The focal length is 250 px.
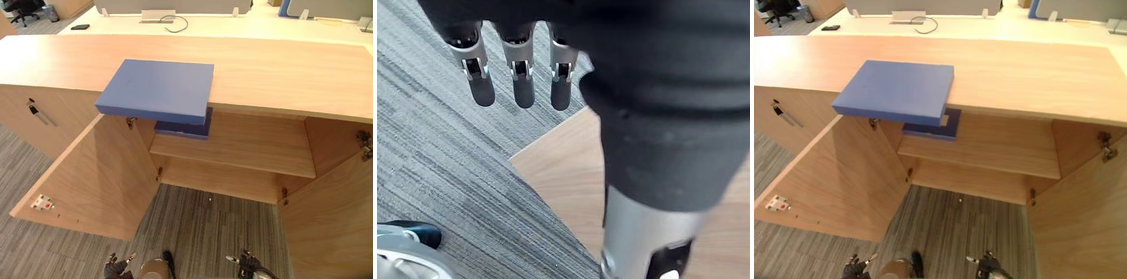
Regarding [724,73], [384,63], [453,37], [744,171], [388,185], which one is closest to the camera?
[724,73]

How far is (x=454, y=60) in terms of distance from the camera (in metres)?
0.656

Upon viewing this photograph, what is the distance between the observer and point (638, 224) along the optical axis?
6.2cm

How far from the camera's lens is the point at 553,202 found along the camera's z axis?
23.08 inches

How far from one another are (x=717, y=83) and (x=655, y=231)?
37 mm

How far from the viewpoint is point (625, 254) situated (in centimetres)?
6.7

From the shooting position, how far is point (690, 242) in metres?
0.068

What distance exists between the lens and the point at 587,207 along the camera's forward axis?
496 mm

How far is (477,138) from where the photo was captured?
0.628 m

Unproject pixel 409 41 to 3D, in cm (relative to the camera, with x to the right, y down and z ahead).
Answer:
(-38.3, -24.4, 61.2)

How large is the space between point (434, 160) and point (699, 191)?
1.988ft

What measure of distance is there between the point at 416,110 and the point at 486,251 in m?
0.371

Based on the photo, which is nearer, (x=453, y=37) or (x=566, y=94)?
(x=453, y=37)

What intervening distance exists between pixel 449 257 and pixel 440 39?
542 mm

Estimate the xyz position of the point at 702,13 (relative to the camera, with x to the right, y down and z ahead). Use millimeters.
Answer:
(21, -19, 40)

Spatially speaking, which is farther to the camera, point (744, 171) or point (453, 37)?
point (744, 171)

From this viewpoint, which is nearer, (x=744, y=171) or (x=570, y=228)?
(x=744, y=171)

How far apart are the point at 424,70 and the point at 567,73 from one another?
1.935 ft

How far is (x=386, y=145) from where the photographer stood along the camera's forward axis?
525 mm

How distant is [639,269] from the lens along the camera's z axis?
2.62 inches

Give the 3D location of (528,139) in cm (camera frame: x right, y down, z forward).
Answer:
(-9.9, 0.0, 70.1)

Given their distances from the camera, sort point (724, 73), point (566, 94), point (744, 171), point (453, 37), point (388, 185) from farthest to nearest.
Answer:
point (388, 185) → point (744, 171) → point (566, 94) → point (453, 37) → point (724, 73)
